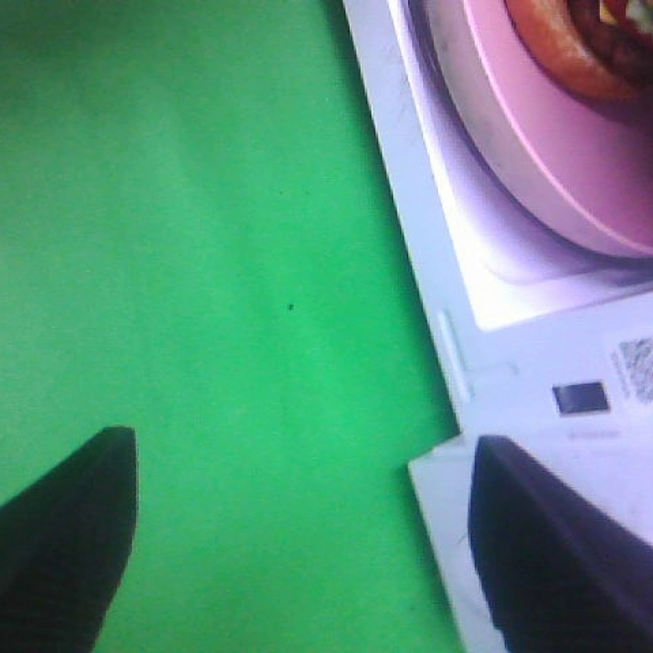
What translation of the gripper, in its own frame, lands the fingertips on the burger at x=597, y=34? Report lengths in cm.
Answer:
right: 12.8, up: 7.4 and forward: 21.6
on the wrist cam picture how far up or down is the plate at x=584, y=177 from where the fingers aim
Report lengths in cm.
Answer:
up: 1.4
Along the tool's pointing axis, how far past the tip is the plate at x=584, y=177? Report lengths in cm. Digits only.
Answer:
20.6
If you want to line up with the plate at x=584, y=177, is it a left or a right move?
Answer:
right
